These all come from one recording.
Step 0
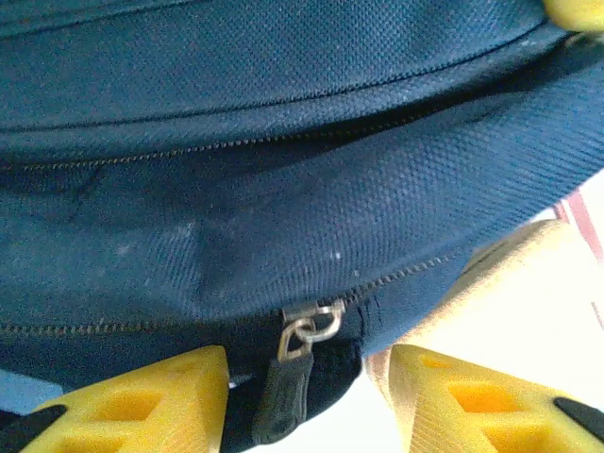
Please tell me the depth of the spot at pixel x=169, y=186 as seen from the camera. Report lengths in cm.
7.7 centimetres, roughly.
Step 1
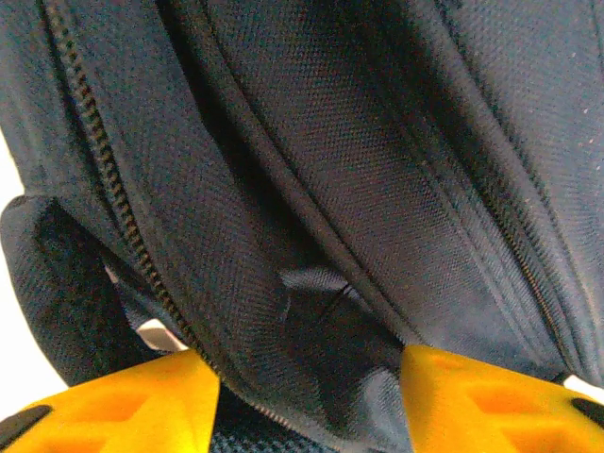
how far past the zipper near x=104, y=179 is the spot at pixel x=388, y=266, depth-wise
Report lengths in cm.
Around 2.9 centimetres, I think.
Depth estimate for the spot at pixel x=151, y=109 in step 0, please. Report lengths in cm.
It's 6.8 centimetres away.
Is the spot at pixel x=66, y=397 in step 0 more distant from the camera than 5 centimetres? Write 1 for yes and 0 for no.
1
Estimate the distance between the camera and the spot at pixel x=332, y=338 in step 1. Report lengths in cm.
It's about 9.4 centimetres away.
